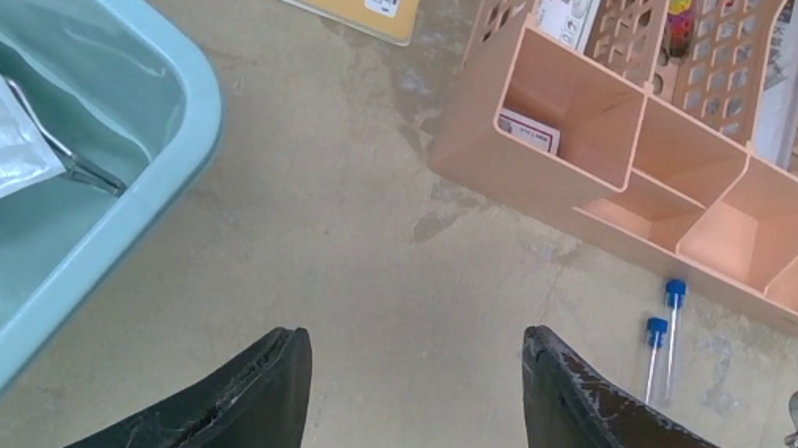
Question: How far across, left or right, is the teal bin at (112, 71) from the jaws in inches? No need to be exact. Leave out the unit. Positive means right.
Answer: -5

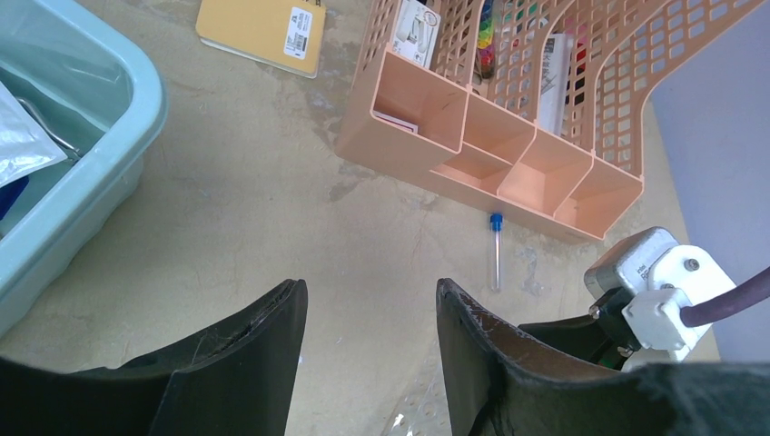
Question: How far across, left or right, is the orange notepad from the jaws in inches? No need to be exact. Leave out the unit. Use signs: + is right.
Answer: -4

